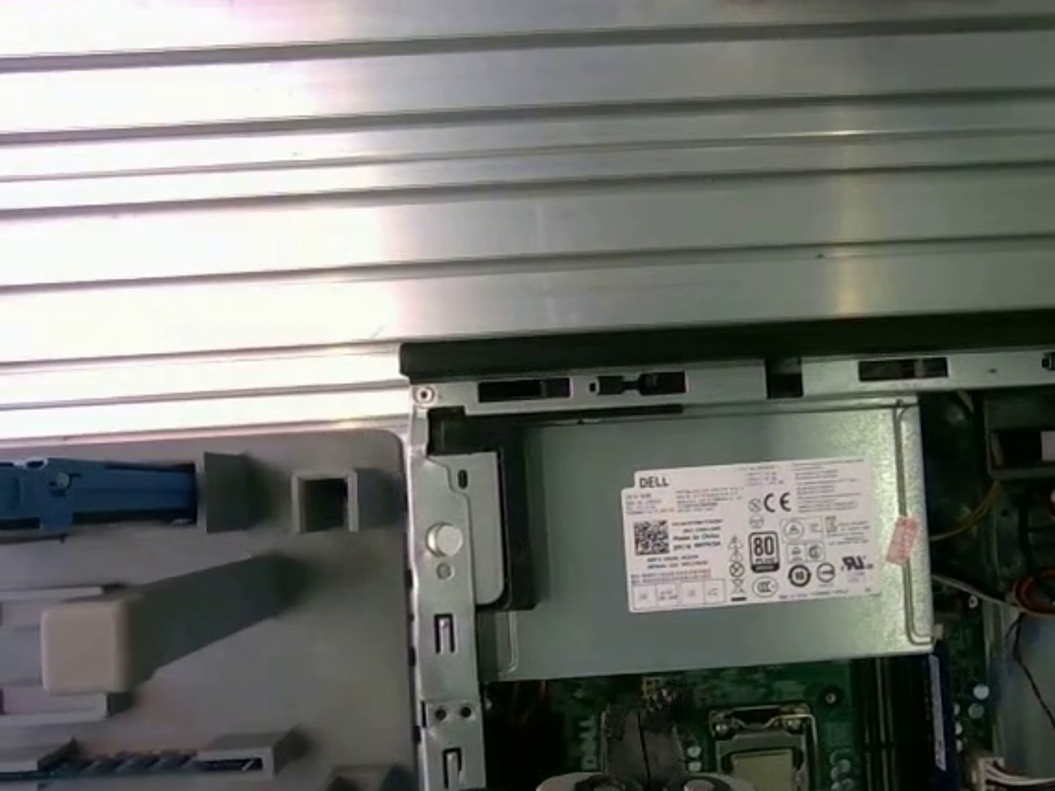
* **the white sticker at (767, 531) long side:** 3.0 inches
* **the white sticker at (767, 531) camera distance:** 8.8 inches
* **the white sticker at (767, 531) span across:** 1.6 inches
